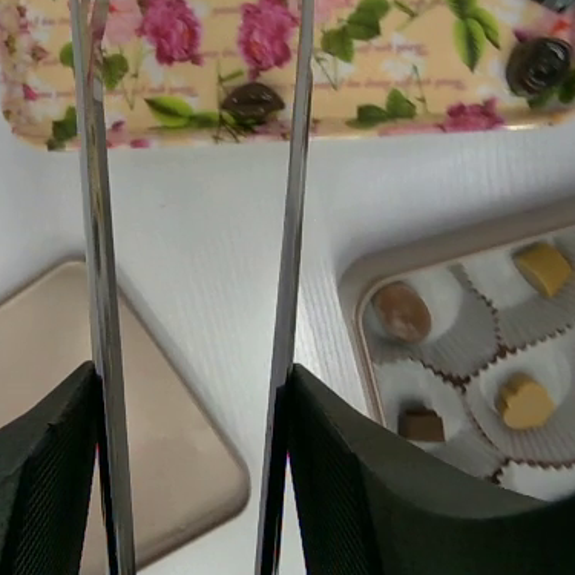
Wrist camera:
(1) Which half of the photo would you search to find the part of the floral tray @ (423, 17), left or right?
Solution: right
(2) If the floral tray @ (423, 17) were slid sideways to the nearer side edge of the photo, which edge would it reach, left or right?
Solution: right
